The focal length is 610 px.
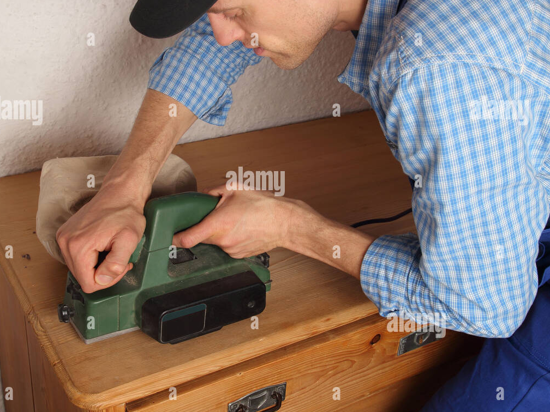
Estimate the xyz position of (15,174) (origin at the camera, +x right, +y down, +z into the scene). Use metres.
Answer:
(-0.50, -0.06, 1.14)

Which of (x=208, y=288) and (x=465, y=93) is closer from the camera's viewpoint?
(x=465, y=93)

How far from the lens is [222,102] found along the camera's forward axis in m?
1.09

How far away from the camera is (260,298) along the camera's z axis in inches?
32.0

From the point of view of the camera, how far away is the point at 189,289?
784 millimetres

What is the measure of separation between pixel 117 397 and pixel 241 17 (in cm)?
49

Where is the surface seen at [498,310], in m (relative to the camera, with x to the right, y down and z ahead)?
(0.27, 0.13, 0.74)

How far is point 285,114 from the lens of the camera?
4.82ft

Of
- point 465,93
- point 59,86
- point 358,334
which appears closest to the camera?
point 465,93

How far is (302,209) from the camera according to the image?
0.90 metres

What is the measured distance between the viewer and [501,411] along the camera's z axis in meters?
0.89

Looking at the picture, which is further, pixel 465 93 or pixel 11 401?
pixel 11 401

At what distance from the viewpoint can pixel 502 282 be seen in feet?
2.38

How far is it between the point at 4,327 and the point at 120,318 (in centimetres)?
50

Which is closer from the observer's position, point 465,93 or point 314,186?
point 465,93

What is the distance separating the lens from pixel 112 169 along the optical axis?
0.93m

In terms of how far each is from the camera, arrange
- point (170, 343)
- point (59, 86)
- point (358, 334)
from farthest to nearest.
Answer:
point (59, 86)
point (358, 334)
point (170, 343)

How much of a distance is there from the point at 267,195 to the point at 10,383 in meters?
0.70

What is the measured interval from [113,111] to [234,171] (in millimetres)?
269

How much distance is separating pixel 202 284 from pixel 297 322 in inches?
5.5

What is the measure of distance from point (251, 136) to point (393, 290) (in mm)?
684

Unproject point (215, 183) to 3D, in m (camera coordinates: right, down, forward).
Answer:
(-0.11, -0.04, 1.16)

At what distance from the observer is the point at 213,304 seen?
2.52ft
